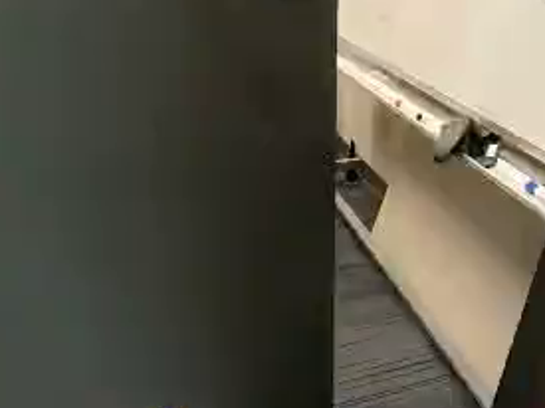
**Camera-to-spot at pixel (345,377) range?
[A] 63.2 centimetres
[B] 126.5 centimetres
[C] 253.4 centimetres
[D] 507.3 centimetres**
B

**depth from camera for the spot at pixel (355,276)
[A] 348.5 centimetres
[B] 243.9 centimetres
[C] 170.7 centimetres**
C

**How far away from the viewer does the spot at pixel (159,98) sit?
[A] 107.9 centimetres
[B] 52.0 centimetres**
B

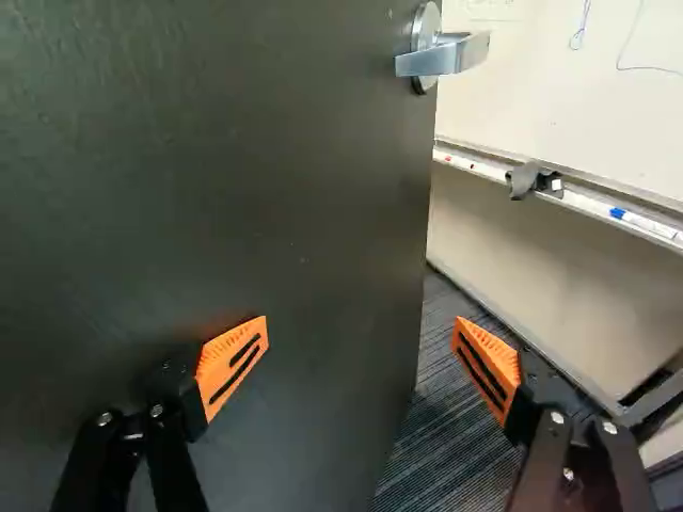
**Camera-to-spot at pixel (538,457) range?
[A] 8.7 centimetres
[B] 4.1 centimetres**
A

**depth from camera for the spot at pixel (489,210)
[A] 21.4 centimetres
[B] 61.5 centimetres
[C] 36.3 centimetres
[D] 104.1 centimetres**
D

**How far away from the viewer does the spot at pixel (203,219) sit?
[A] 78.7 centimetres
[B] 9.3 centimetres
[C] 19.0 centimetres
[D] 38.7 centimetres**
C

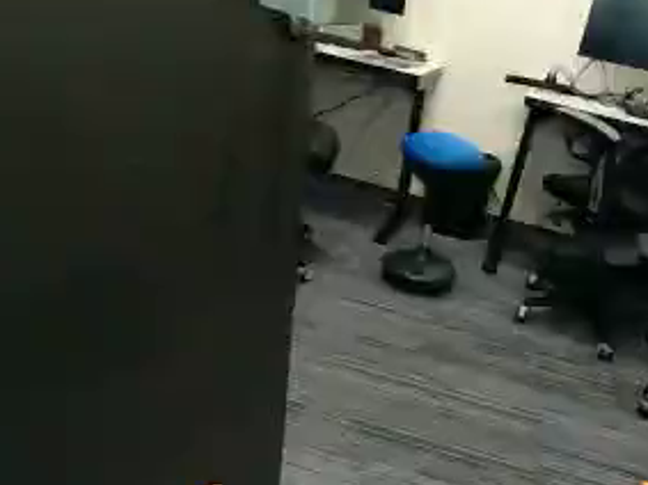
**Camera-to-spot at pixel (282,40) range?
[A] 6.1 centimetres
[B] 29.5 centimetres
[C] 13.5 centimetres
[D] 64.7 centimetres**
D

**depth from camera for the spot at pixel (557,12)
[A] 464.6 centimetres
[B] 260.9 centimetres**
B

**How far away from the viewer does the spot at pixel (427,69) sit?
[A] 54.2 centimetres
[B] 252.9 centimetres
[C] 117.1 centimetres
[D] 25.1 centimetres**
B

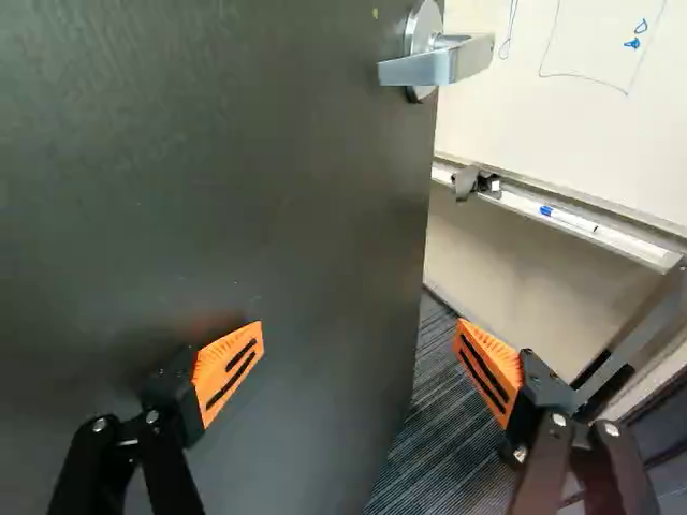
**Camera-to-spot at pixel (379,43) range?
[A] 20.3 centimetres
[B] 43.1 centimetres**
A

**depth from camera for the spot at pixel (459,311)
[A] 113.9 centimetres
[B] 43.8 centimetres
[C] 70.7 centimetres**
A

**How far away from the viewer does the spot at pixel (91,469) sit?
[A] 4.3 centimetres
[B] 1.2 centimetres
[C] 8.2 centimetres
[D] 2.2 centimetres**
C

